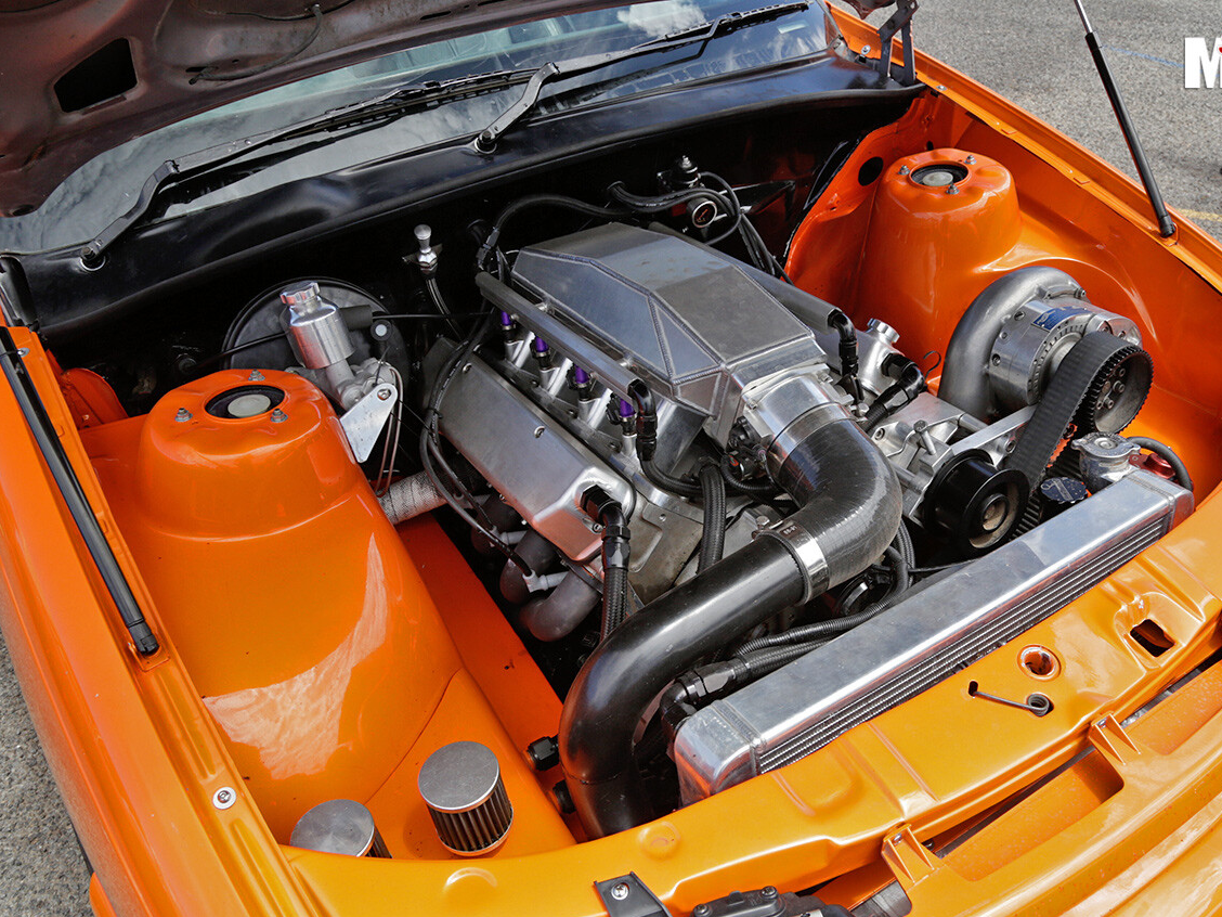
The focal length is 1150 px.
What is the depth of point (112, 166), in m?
1.19
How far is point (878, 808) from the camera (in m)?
0.87
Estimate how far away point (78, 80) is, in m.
1.18
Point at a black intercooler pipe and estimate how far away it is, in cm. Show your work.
Pixel: (727, 607)
Opposite edges: (567, 786), (872, 447)
Span in pixels = √((872 - 567)² + (786 - 447)²) = 456 px
Real span ≈ 39.8 cm
Distance from the camera = focal length × real span / span in pixels = 1150 × 39.8 / 456 = 100.4 cm
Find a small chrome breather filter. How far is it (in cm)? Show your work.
Pixel: (467, 798)
Opposite edges: (450, 743), (482, 855)
Span in pixels = √((482 - 450)² + (855 - 743)²) = 116 px
Real span ≈ 9.7 cm
Distance from the camera = focal length × real span / span in pixels = 1150 × 9.7 / 116 = 96.2 cm
